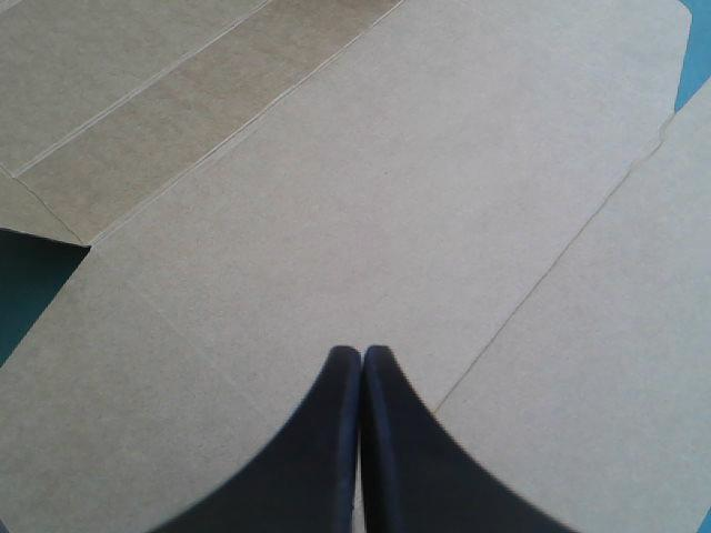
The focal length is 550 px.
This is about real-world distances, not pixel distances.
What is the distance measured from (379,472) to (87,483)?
20.5cm

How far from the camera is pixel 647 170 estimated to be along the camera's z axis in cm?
29.5

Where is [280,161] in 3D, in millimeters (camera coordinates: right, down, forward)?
(-43, -46, 320)

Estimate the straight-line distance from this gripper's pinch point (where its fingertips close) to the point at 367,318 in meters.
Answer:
0.139

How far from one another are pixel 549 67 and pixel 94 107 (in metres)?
0.290

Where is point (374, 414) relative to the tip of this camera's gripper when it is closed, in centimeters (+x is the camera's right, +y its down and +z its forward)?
(0.2, -0.4, -3.2)

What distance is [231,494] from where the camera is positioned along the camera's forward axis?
6.6 centimetres

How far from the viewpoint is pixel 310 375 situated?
0.814 ft

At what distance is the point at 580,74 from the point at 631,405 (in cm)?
20.3

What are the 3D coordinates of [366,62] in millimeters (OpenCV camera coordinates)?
(8, -117, 361)

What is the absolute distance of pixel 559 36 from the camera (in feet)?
1.180

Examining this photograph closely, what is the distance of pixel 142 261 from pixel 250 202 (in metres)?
0.064

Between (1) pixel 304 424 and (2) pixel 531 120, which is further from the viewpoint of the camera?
(2) pixel 531 120

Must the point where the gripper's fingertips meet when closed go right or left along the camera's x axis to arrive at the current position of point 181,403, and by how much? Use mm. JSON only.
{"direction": "left", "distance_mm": 78}

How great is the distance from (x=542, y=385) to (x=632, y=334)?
1.90 inches

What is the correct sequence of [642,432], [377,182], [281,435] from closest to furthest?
[281,435]
[642,432]
[377,182]

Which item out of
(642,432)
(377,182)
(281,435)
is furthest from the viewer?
(377,182)

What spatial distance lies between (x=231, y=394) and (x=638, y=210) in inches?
8.62

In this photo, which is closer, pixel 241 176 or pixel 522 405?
pixel 522 405

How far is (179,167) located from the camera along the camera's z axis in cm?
32.4

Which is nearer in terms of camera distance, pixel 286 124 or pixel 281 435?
pixel 281 435

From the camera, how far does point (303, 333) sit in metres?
0.260

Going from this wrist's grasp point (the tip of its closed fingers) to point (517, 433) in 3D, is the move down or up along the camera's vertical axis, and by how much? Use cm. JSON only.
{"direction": "down", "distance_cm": 4.8}

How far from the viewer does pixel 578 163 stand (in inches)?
11.85

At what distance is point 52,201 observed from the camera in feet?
1.036

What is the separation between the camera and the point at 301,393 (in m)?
0.244

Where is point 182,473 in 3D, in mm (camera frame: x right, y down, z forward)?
(-71, 97, 230)
